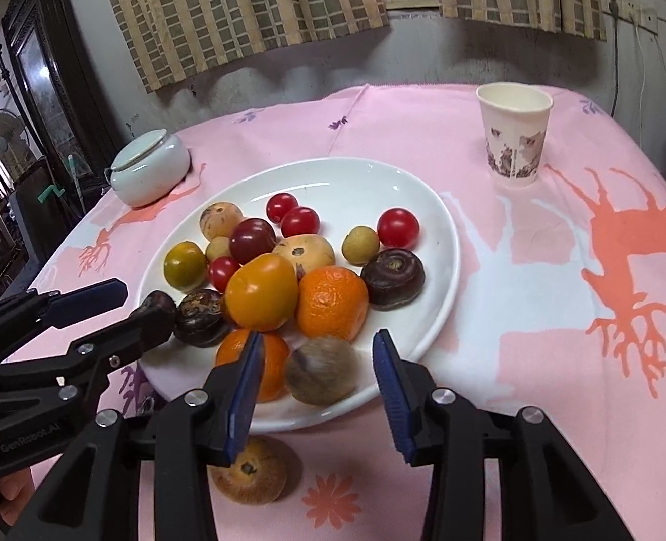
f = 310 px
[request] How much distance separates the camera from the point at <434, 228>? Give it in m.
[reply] Around 0.213 metres
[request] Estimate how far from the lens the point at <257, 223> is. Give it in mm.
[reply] Around 237 millimetres
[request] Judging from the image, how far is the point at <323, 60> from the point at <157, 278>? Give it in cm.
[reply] Around 87.2 centimetres
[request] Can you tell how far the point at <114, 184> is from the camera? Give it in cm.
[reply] Around 38.5 centimetres
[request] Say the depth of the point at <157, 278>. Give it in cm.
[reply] Around 24.5 centimetres
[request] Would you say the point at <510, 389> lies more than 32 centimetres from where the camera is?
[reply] No
